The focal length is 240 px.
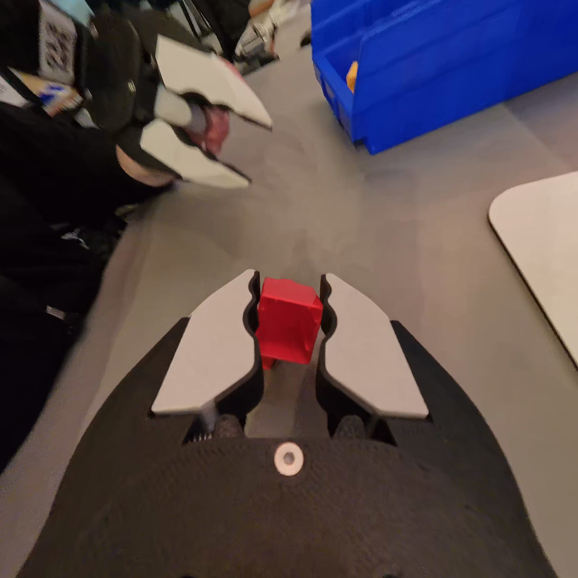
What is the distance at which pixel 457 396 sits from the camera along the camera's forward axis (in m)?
0.067

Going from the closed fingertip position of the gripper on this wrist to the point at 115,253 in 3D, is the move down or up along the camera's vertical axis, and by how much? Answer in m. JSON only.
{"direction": "up", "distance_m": 0.043}

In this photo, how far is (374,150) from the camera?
26.2 centimetres

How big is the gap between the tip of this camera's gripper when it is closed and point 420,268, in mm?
104

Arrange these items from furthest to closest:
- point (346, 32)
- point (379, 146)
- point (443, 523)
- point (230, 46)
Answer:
point (230, 46) → point (346, 32) → point (379, 146) → point (443, 523)

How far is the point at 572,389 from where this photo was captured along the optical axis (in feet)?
0.397

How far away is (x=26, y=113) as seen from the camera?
0.966ft

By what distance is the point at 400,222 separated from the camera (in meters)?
0.209

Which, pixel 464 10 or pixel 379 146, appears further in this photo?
pixel 379 146

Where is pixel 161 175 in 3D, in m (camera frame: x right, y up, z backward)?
(-0.158, 0.140, -0.299)

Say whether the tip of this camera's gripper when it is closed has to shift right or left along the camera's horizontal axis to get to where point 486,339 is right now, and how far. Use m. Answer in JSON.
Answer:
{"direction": "right", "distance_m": 0.117}

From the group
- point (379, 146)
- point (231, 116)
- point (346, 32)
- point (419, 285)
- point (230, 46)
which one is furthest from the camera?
point (230, 46)

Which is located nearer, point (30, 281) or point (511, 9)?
point (511, 9)

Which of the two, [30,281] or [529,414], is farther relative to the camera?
[30,281]

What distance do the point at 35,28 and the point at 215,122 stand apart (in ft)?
0.412

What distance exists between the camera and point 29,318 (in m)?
0.246

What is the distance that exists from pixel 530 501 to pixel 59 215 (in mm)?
537

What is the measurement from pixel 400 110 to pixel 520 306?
0.202 m

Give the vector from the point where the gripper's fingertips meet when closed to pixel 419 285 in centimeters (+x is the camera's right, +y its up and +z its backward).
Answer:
(9.4, -0.5, -3.0)

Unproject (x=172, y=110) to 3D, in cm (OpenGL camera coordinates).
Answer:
(-9.5, 14.5, -19.6)

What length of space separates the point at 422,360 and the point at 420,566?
0.049 meters

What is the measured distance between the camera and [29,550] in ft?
0.570

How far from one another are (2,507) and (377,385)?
32.9 centimetres

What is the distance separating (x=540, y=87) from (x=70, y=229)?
1.980ft

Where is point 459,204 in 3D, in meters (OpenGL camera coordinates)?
(0.139, 0.068, -0.197)

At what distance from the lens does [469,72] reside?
212mm

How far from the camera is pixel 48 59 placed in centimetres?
16.0
